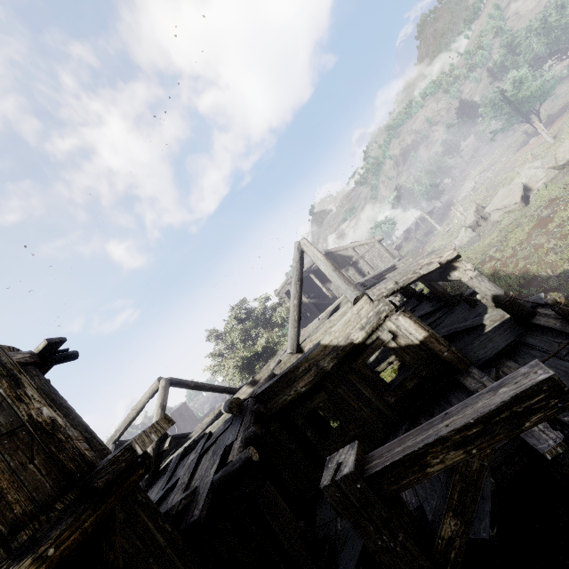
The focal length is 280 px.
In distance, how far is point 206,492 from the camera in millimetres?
5758

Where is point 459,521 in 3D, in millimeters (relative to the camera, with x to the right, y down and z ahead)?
(1047, 1420, 1705)

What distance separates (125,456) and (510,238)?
19.5 metres

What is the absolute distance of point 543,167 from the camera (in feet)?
71.3

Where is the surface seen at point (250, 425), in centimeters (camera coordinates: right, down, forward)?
(-87, 358, 722)

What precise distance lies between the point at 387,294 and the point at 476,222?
2644 centimetres

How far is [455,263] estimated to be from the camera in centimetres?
743

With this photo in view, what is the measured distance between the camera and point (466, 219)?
96.8ft

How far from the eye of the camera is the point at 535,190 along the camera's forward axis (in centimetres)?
2006

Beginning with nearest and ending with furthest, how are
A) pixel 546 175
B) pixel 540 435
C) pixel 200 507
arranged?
pixel 540 435 → pixel 200 507 → pixel 546 175

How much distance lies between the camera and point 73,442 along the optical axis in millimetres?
2500

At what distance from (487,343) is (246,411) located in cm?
679

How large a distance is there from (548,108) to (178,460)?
8033 cm

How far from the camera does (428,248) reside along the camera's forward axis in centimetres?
4319

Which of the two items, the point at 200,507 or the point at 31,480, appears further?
the point at 200,507

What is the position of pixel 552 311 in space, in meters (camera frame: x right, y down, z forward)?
(6.18, 0.62, 6.55)

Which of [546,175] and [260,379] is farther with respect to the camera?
[546,175]

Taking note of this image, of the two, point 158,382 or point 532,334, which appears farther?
point 158,382

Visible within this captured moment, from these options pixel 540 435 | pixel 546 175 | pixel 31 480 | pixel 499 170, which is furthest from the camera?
pixel 499 170

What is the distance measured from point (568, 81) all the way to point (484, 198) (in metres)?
44.9

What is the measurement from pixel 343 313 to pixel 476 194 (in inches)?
1953

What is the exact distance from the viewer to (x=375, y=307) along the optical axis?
760 centimetres

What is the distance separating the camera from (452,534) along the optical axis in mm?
1725
